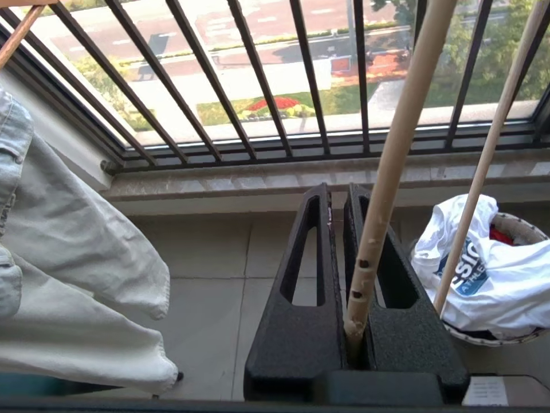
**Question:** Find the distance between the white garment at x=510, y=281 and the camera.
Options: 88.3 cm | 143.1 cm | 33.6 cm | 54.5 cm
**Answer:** 88.3 cm

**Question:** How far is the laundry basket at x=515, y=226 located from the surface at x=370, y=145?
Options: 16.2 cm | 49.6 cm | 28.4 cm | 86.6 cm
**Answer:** 49.6 cm

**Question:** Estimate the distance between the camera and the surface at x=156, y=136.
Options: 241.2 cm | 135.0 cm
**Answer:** 135.0 cm

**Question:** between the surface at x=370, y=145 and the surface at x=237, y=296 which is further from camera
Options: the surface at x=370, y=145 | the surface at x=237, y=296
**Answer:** the surface at x=237, y=296

